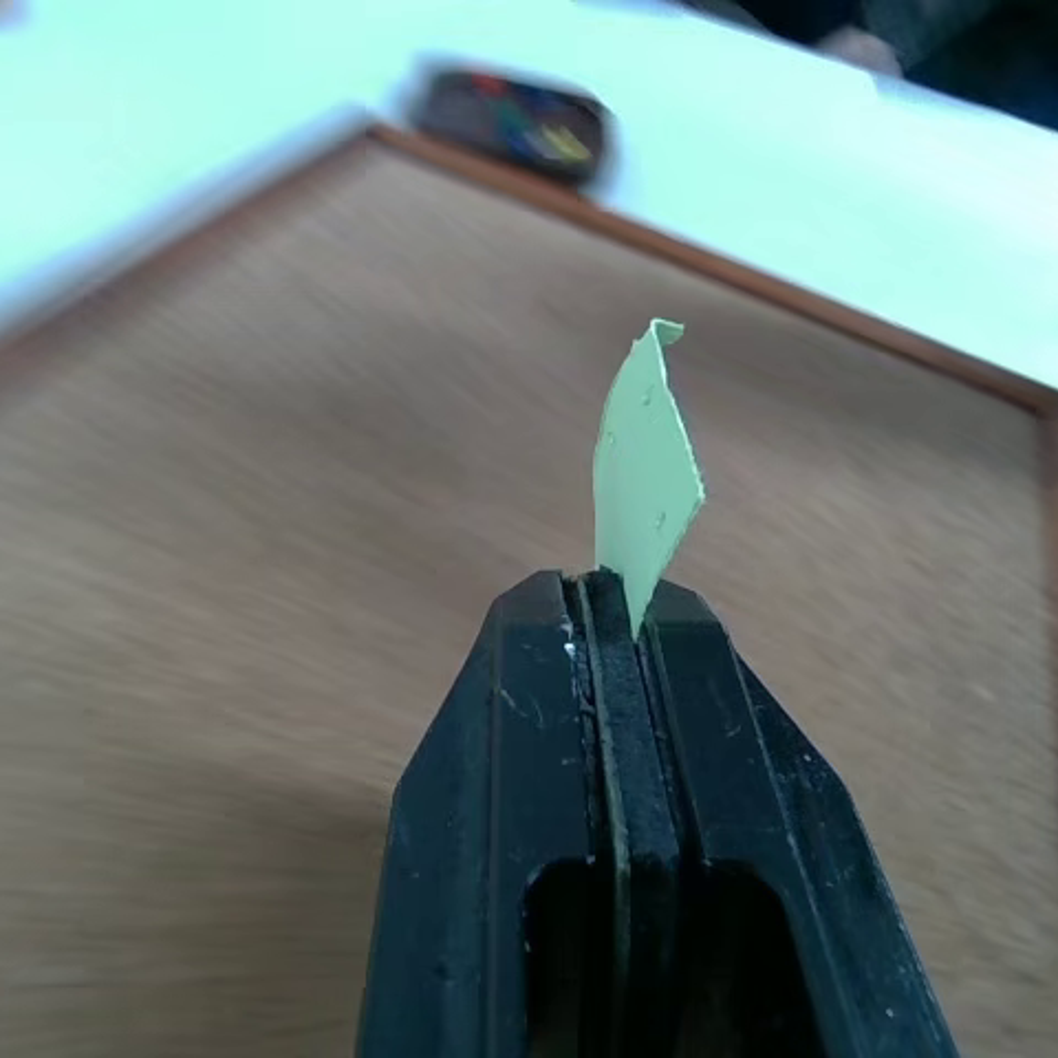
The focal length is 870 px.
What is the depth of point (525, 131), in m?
0.374
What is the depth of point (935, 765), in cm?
18.7
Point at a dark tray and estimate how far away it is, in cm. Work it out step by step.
Pixel: (512, 117)
Opposite edges: (425, 85), (605, 152)
Size in pixels = √((605 − 425)² + (152 − 85)²) = 192 px
Real size ≈ 8.6 cm
Depth = focal length × real size / size in pixels = 870 × 8.6 / 192 = 39.0 cm
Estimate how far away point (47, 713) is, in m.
0.155
